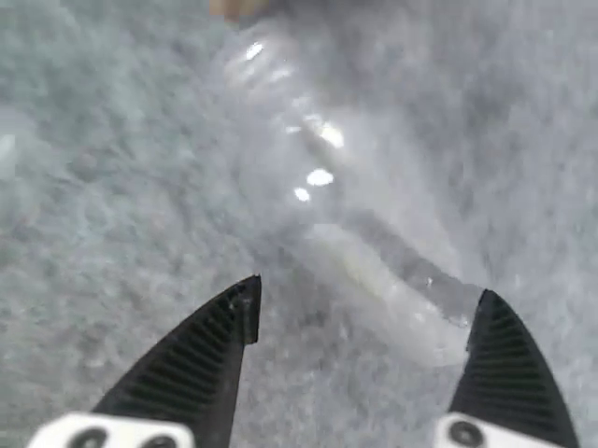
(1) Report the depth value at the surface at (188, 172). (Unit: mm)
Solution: 130 mm
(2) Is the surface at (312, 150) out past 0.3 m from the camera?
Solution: No
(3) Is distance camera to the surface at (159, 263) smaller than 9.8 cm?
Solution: No
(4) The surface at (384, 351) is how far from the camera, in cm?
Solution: 16.9 cm
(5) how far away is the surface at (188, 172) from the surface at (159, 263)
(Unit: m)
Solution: 0.032 m
